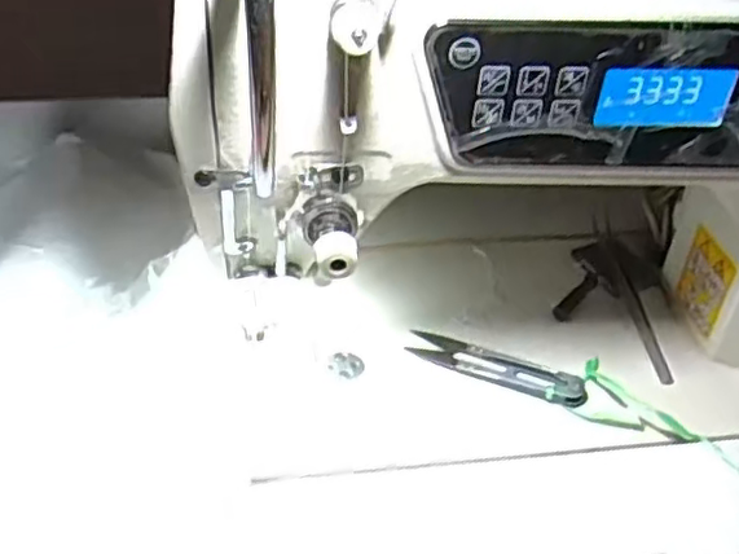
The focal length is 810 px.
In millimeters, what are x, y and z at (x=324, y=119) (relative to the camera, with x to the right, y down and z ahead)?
(-18, -63, 328)

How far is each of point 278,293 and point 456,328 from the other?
105mm

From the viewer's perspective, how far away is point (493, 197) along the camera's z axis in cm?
55.2

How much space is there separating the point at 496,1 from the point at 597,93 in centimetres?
5.5

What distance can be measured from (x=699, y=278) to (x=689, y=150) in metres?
0.14

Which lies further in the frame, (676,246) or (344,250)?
(676,246)

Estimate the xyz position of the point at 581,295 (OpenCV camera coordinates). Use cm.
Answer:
(12.8, 1.1, 49.4)

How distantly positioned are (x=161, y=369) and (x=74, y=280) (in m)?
0.07

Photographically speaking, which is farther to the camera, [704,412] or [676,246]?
[676,246]

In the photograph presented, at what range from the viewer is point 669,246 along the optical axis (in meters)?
0.50

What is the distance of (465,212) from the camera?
54.5 centimetres

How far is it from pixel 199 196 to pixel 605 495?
233mm

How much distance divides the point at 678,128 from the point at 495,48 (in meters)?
0.09

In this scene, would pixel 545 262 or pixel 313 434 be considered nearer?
pixel 313 434

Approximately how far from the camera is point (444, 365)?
450mm

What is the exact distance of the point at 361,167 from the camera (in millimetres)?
345

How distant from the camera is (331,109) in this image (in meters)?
0.32

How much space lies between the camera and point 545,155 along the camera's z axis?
1.127 ft

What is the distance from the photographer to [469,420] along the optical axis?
1.398ft

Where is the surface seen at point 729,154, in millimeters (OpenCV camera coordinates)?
(152, -52, 348)

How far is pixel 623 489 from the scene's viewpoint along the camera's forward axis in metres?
0.39

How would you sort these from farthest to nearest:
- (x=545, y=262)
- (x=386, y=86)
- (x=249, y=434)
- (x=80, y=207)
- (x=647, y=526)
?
1. (x=545, y=262)
2. (x=80, y=207)
3. (x=249, y=434)
4. (x=647, y=526)
5. (x=386, y=86)

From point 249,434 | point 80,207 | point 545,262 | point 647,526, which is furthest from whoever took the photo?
point 545,262
